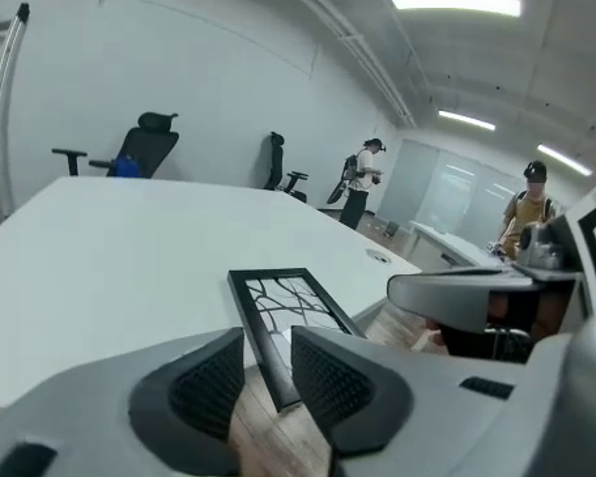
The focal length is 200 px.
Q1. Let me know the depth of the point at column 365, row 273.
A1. 38 cm

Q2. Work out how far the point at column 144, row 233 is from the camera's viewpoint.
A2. 25 cm

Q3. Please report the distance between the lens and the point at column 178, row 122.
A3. 157 cm

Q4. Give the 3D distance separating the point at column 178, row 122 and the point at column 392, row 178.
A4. 562 cm

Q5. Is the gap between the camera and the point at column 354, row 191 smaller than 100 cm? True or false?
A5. false

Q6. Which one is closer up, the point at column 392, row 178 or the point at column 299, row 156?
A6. the point at column 299, row 156

